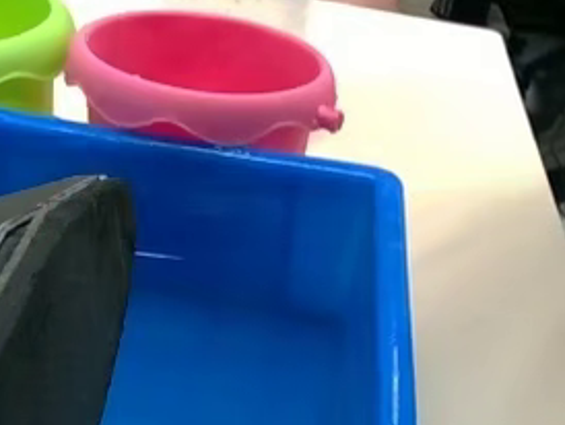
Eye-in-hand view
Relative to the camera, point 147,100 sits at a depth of 31.3 centimeters.
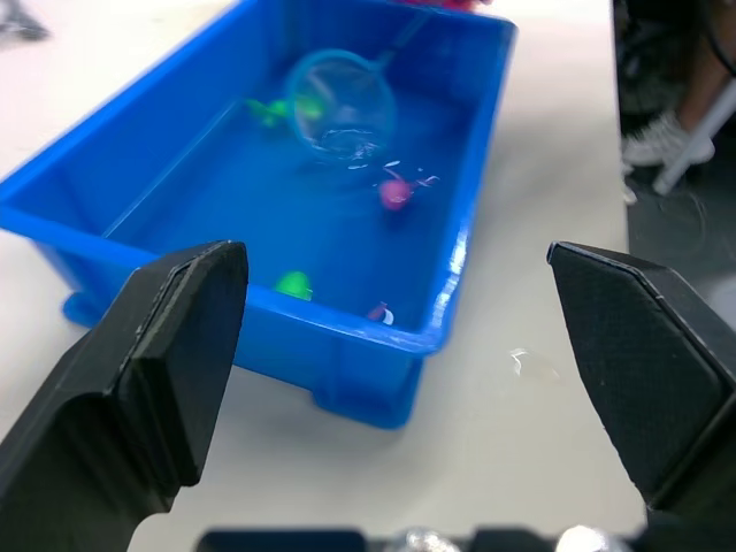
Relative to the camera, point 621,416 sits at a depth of 7.4 centimeters.
